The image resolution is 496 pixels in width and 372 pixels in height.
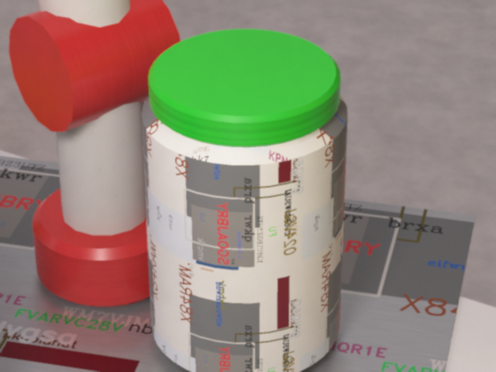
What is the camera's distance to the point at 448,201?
2.236 meters

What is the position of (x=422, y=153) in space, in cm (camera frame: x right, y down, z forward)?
(26.7, -5.0, 234.9)

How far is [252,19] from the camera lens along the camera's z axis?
107.62 inches

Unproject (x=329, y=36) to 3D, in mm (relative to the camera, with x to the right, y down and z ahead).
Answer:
(142, -260, 2677)

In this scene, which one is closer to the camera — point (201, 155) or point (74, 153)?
point (201, 155)

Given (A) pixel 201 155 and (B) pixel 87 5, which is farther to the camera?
(B) pixel 87 5

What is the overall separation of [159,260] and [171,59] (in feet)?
0.296

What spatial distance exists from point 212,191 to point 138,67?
0.281 ft

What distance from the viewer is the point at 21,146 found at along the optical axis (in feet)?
7.769

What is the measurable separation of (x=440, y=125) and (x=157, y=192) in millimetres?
1793

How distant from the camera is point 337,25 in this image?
2715mm

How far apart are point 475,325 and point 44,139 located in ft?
5.591

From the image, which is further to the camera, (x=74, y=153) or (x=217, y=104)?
(x=74, y=153)

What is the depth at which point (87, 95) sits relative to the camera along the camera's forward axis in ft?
2.240

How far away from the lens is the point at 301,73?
65.6 centimetres

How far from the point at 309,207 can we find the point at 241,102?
5.6 centimetres

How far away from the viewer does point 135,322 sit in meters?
0.740

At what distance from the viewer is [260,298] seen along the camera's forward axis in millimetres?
669

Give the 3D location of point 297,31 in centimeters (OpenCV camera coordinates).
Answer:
(8.6, -27.1, 269.5)

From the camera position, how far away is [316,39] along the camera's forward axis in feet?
8.750

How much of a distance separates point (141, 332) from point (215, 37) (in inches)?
5.89
